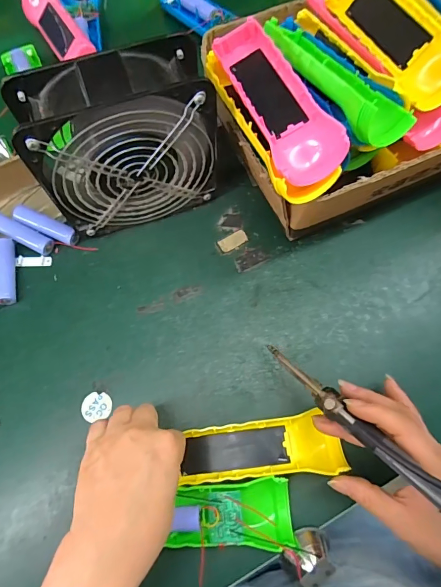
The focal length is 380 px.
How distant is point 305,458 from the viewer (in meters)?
0.310

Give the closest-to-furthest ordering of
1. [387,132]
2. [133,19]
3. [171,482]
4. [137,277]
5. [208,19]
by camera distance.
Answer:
[171,482], [387,132], [137,277], [208,19], [133,19]

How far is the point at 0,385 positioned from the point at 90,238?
165mm

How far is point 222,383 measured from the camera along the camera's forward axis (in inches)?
13.72

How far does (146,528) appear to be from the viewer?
0.718 feet

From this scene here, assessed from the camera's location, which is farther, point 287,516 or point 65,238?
point 65,238

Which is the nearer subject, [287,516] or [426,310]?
[287,516]

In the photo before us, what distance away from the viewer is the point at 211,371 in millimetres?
353

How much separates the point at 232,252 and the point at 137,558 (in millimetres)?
268

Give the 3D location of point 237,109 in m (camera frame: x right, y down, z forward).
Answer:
(0.014, -0.150, 0.317)

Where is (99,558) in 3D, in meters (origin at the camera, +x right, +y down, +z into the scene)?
(-0.065, 0.142, 0.200)

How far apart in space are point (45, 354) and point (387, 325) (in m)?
0.328

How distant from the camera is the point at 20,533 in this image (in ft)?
1.024

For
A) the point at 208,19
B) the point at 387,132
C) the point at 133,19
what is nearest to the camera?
the point at 387,132

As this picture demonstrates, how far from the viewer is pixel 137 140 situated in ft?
0.986

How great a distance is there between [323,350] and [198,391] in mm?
123

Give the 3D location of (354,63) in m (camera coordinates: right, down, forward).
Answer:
(0.109, -0.186, 0.316)

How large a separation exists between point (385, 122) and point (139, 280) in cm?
25.3

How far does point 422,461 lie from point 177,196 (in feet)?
0.975

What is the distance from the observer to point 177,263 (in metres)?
0.388

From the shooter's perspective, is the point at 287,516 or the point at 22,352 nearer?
the point at 287,516

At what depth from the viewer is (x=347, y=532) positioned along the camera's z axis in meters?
0.360

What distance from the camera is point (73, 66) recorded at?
279 millimetres
